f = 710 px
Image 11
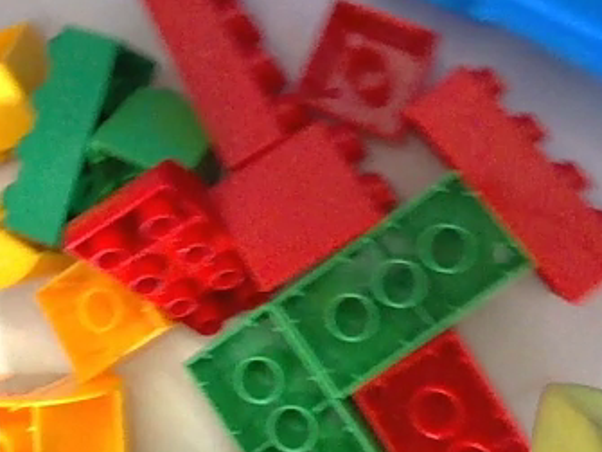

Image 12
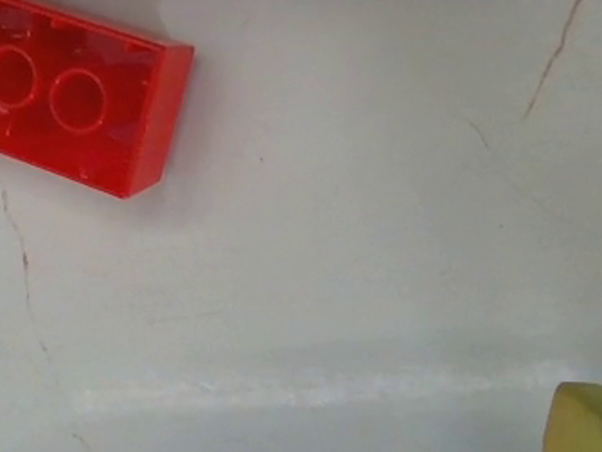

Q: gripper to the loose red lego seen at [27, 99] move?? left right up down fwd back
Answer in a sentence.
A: For the tool tip to get to the loose red lego seen at [27, 99], move it 4.8 cm left, 1.9 cm up and 6.5 cm forward.
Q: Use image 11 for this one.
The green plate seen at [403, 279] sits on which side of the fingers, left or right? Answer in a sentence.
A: The green plate seen at [403, 279] is positioned to the gripper's right.
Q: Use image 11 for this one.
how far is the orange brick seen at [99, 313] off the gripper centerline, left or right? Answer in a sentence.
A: The sideways correction needed to align the end effector with the orange brick seen at [99, 313] is 4.9 cm left.
